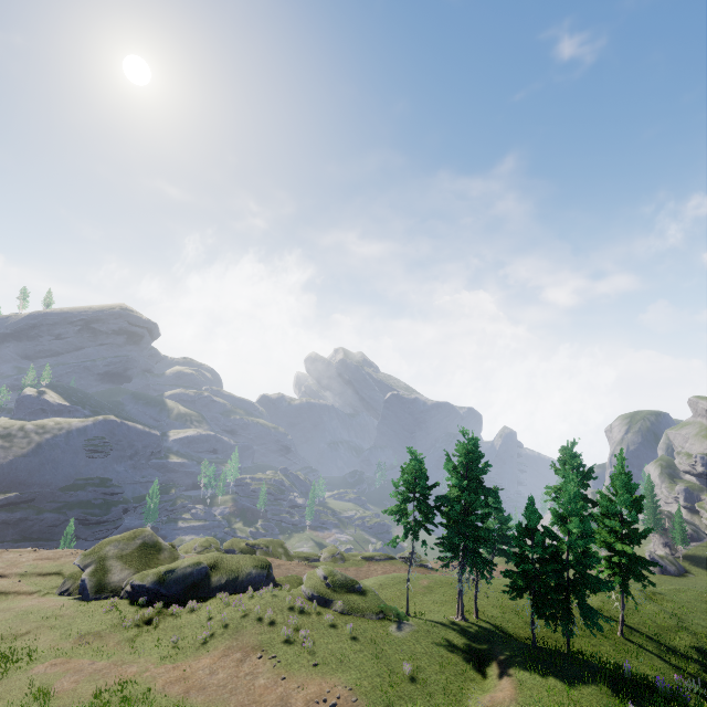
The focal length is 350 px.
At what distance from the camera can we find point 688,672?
23.4m

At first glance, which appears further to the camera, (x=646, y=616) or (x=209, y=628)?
(x=646, y=616)

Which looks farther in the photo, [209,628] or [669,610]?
[669,610]

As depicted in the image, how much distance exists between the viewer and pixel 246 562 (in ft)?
102

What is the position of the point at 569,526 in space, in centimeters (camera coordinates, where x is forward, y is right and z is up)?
(2212, 1352, -1082)

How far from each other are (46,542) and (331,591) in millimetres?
89197

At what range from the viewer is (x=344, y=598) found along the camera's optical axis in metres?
26.2

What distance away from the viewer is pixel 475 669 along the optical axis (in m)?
20.6

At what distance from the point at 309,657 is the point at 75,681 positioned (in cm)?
1327

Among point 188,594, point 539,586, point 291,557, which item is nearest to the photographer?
point 539,586

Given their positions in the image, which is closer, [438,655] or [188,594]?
[438,655]

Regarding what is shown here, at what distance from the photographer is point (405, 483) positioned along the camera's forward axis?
28188 millimetres

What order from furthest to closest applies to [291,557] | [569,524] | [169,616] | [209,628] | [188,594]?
[291,557]
[188,594]
[169,616]
[209,628]
[569,524]

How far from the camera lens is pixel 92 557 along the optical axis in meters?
34.2

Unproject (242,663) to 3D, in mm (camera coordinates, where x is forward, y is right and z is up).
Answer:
(21078, -6620, -18476)

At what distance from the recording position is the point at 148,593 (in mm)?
29844

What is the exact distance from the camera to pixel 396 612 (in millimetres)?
25219

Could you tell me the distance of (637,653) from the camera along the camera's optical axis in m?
24.2

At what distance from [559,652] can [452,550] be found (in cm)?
778

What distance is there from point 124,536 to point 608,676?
41.7 metres

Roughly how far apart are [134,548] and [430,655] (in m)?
30.5

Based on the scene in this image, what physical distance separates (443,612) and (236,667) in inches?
620

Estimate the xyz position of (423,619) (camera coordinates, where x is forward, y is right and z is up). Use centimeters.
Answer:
(2638, 523, -1982)
